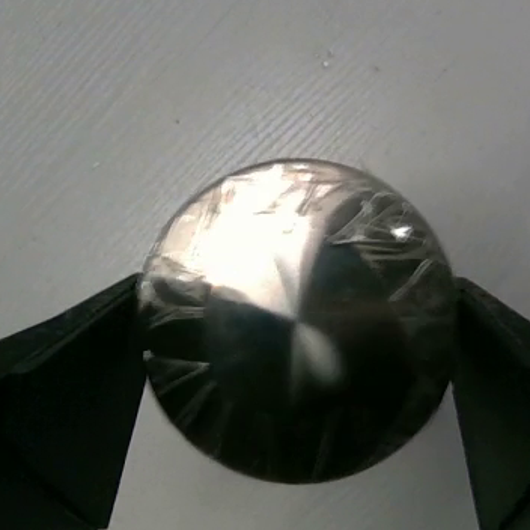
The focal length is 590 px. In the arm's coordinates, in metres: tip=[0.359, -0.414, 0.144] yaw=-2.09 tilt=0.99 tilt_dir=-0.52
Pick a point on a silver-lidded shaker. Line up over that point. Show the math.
Silver-lidded shaker: pixel (297, 315)
Spot straight below the gripper: (297, 289)
Offset right in the image ≈ 0.002 m
Offset up in the image ≈ -0.005 m
Image right, in the arm's axes = (cos(yaw), sin(yaw)) = (cos(-2.09), sin(-2.09)) = (-0.496, -0.868)
Image up, in the arm's axes = (-sin(yaw), cos(yaw)) = (0.868, -0.496)
Move = offset right · image right + offset up · image up = 0.002 · (-0.496, -0.868) + (-0.005) · (0.868, -0.496) = (-0.005, 0.001) m
Goal = tip + move = (0.359, -0.414) + (-0.005, 0.001) = (0.354, -0.413) m
Length of the move = √((-0.005)² + 0.001²) = 0.005 m
Lined up already (within 0.02 m)? 0.005 < 0.02, so yes
